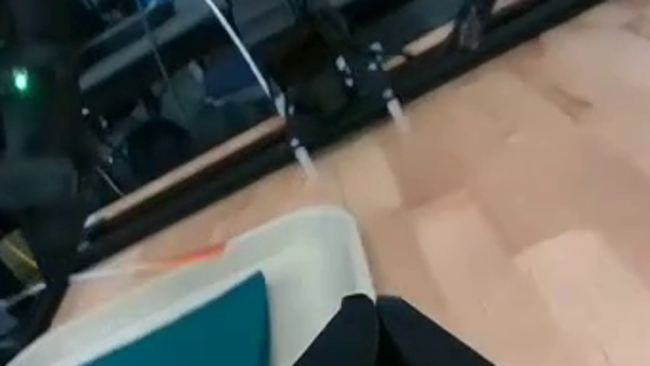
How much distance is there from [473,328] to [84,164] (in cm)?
23.7

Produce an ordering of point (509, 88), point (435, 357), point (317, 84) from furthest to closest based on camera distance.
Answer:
1. point (317, 84)
2. point (509, 88)
3. point (435, 357)

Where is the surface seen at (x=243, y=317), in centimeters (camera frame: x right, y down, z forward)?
(-5.8, 9.5, 43.1)

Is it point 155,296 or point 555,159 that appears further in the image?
point 155,296

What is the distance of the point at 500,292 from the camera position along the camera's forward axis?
36.0cm

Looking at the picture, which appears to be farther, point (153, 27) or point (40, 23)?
point (153, 27)

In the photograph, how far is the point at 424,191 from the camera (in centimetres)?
49.3

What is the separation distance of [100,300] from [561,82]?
0.471m

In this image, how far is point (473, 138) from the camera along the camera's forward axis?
529 millimetres

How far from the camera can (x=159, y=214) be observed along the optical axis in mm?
677

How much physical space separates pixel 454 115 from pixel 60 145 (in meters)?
0.361

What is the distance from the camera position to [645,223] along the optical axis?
35.4 cm

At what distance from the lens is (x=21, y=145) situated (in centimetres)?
33.6

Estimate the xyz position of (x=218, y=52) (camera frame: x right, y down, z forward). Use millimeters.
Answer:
(-168, -203, 976)

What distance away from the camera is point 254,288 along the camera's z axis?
456 mm

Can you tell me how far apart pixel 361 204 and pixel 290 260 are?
7.9cm

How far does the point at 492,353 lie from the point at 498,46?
40.5 cm

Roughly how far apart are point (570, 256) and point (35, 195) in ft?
0.984

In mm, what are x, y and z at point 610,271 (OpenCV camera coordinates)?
(154, 48, 336)

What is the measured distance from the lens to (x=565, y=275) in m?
0.348

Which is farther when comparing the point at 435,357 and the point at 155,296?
the point at 155,296

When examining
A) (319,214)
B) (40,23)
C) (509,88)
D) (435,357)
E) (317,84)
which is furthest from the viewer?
(317,84)

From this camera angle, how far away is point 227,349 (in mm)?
407
